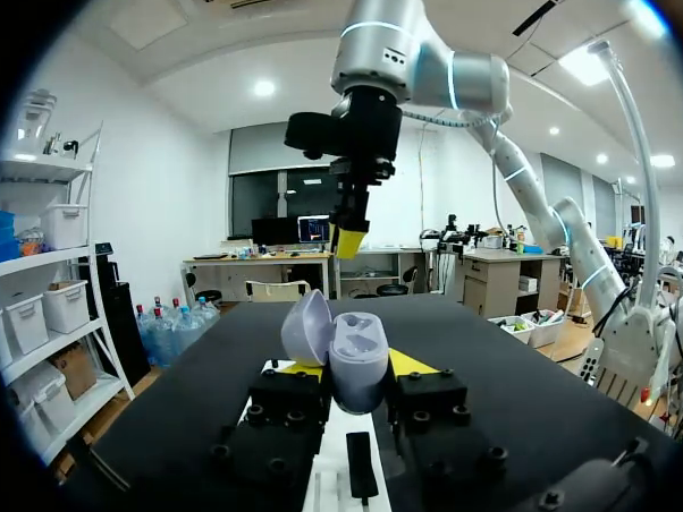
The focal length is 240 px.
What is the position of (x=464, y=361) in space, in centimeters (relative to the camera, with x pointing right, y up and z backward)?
(20.3, -17.7, -33.2)

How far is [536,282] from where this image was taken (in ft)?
5.394

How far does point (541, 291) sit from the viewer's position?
162.1 centimetres

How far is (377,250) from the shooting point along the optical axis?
8.161 feet

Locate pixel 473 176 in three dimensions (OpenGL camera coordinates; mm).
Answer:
(1745, 1084, -2713)

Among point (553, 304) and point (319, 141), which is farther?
point (553, 304)

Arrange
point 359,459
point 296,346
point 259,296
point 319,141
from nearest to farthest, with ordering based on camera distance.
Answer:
point 296,346 → point 359,459 → point 319,141 → point 259,296

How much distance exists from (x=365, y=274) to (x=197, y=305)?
70.32 inches

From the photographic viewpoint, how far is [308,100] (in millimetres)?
2293

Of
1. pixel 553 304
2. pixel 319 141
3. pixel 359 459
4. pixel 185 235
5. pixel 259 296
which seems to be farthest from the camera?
pixel 185 235

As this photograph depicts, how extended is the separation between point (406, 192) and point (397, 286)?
1.344m

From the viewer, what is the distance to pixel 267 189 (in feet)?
9.982

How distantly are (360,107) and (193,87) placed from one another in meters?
2.563

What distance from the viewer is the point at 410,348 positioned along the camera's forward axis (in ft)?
1.339

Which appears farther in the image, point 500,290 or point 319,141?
point 500,290

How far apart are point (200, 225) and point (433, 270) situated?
2.875 meters

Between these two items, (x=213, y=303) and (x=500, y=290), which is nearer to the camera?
(x=500, y=290)

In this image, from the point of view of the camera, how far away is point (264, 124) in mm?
2811

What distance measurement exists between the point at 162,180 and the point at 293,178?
1693 mm

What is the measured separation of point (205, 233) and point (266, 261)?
4.042ft

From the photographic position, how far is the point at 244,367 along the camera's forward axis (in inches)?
13.83

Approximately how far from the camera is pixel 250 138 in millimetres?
2890

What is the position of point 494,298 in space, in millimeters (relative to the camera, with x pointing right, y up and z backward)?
(1209, -337, -1602)
